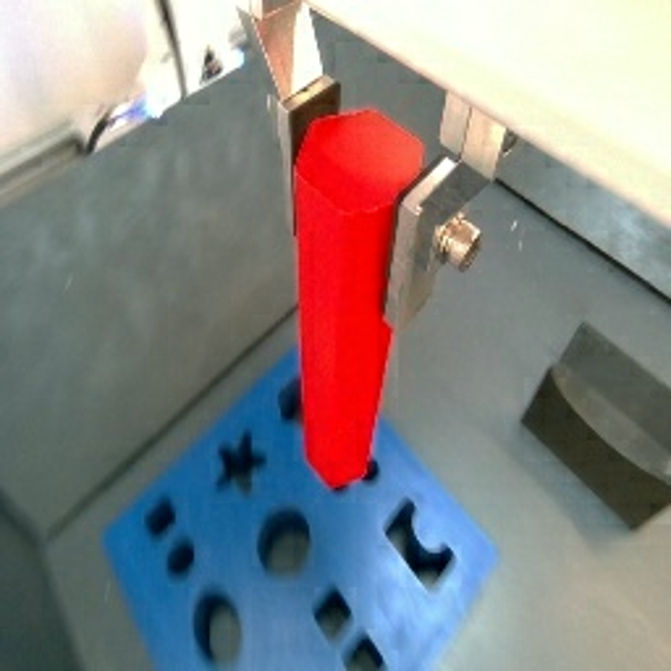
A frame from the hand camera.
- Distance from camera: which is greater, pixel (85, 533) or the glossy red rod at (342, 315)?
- Pixel (85, 533).
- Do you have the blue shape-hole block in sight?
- Yep.
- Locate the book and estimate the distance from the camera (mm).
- Book not found.
